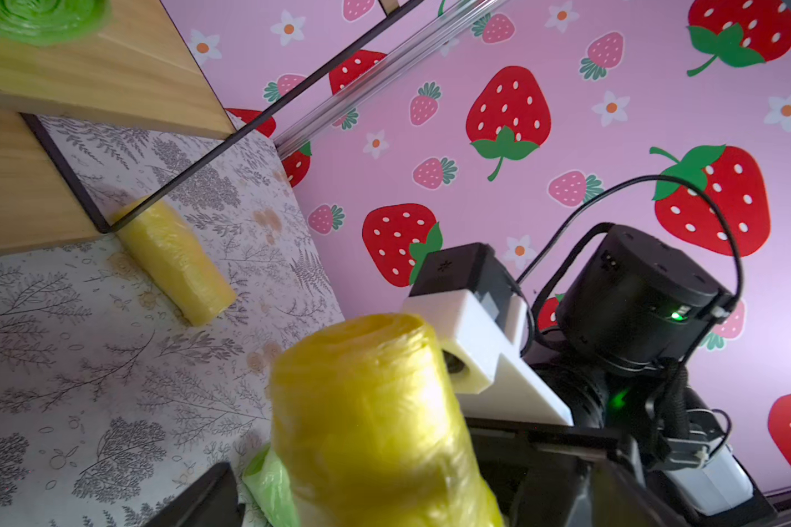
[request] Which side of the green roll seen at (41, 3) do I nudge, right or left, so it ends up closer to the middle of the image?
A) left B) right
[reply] A)
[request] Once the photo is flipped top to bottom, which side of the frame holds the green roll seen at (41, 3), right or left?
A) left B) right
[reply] A)
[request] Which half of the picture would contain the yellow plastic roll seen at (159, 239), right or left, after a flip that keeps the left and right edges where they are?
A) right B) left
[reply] B)
